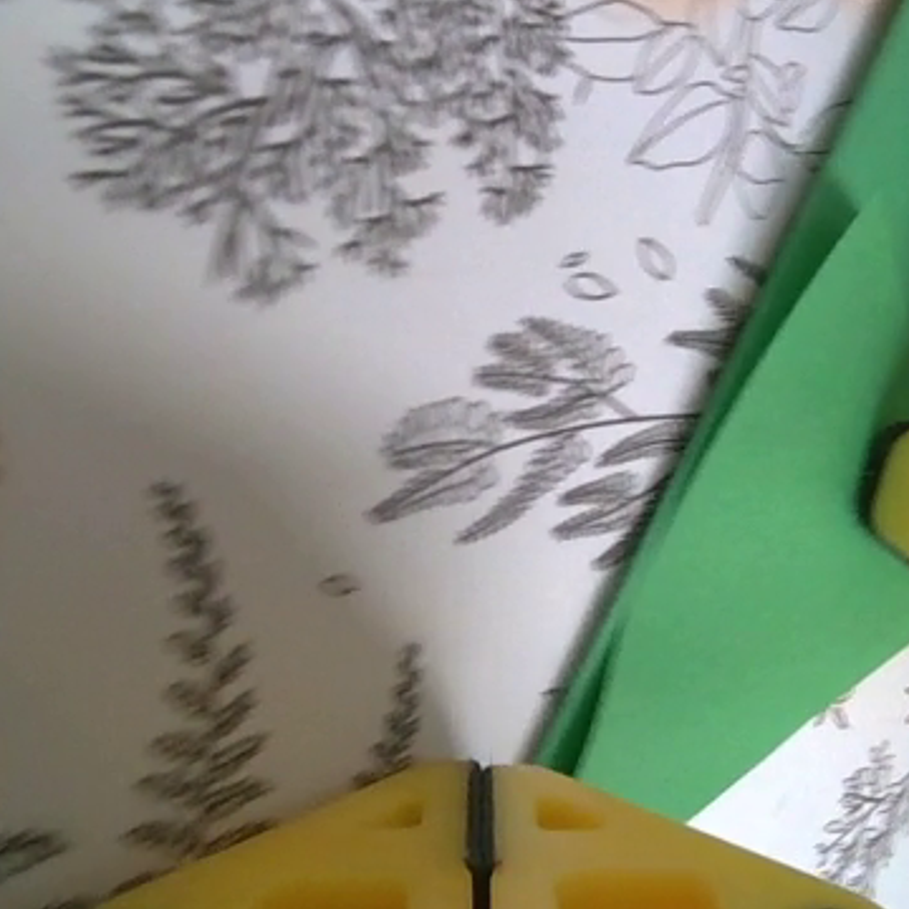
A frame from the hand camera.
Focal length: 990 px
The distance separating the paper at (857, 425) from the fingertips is 0.072 m.
